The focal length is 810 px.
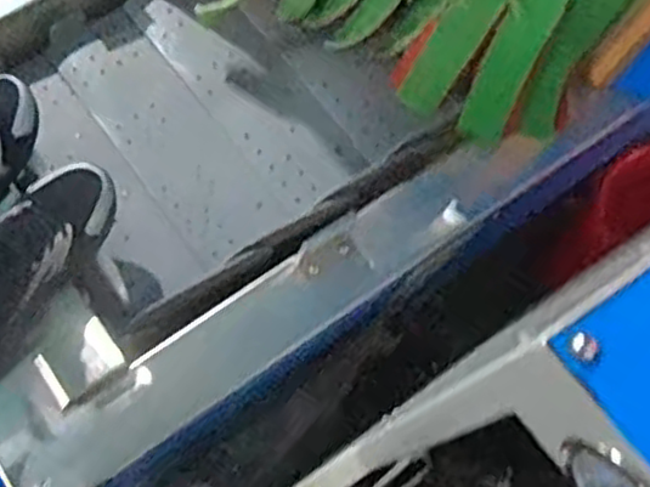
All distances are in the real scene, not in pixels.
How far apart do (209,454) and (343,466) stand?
656 mm

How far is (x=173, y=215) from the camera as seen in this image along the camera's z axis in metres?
0.940

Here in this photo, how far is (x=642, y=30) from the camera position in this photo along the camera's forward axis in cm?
92.2

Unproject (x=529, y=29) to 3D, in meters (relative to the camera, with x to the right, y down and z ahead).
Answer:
(0.213, -0.230, 0.918)

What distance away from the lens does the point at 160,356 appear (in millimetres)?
825

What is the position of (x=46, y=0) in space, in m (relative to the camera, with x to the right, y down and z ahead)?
(-0.354, -0.312, 0.984)

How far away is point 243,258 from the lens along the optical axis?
881 mm

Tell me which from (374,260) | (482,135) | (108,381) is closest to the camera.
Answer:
(108,381)

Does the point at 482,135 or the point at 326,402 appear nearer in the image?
the point at 482,135

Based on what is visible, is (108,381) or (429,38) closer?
(108,381)

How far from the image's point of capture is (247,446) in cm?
133.3

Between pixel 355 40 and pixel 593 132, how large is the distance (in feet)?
0.970

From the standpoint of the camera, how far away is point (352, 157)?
1.004m

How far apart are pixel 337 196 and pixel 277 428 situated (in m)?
0.554

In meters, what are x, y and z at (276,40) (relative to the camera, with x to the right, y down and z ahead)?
(-0.063, -0.256, 1.022)

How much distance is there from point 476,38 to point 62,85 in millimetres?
500

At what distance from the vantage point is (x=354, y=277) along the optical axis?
882 mm

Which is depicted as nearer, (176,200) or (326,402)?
(176,200)

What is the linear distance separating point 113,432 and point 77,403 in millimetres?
47

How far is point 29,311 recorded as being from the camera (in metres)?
0.791

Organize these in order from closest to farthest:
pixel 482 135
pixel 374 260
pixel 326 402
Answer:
1. pixel 374 260
2. pixel 482 135
3. pixel 326 402

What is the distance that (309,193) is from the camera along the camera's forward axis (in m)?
0.979

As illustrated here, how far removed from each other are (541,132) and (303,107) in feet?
0.906
